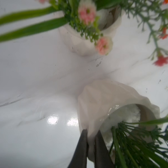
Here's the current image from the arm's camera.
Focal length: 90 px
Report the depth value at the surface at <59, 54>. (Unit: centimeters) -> 17.7 centimeters
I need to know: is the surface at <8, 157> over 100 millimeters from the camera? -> yep
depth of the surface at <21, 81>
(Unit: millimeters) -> 177 millimeters
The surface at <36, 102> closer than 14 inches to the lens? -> yep
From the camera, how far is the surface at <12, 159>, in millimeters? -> 186 millimeters
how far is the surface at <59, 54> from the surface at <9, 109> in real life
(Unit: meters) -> 0.127 meters
